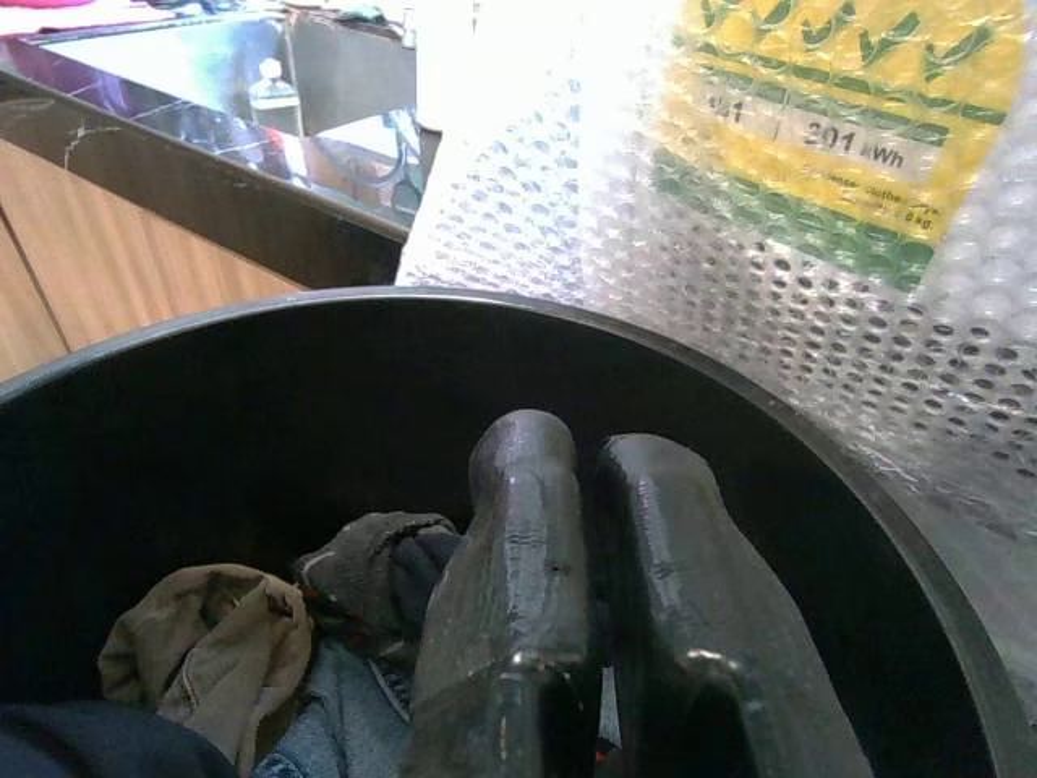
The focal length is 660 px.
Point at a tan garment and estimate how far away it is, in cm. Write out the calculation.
Location: (211, 652)
Edge pixels: (136, 606), (293, 695)
Apparent size = √((293 − 136)² + (695 − 606)²) = 180 px
Physical size ≈ 7.3 cm
Depth = focal length × physical size / apparent size = 660 × 7.3 / 180 = 26.8 cm
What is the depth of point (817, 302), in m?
0.197
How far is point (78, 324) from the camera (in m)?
1.009
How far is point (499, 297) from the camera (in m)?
0.243
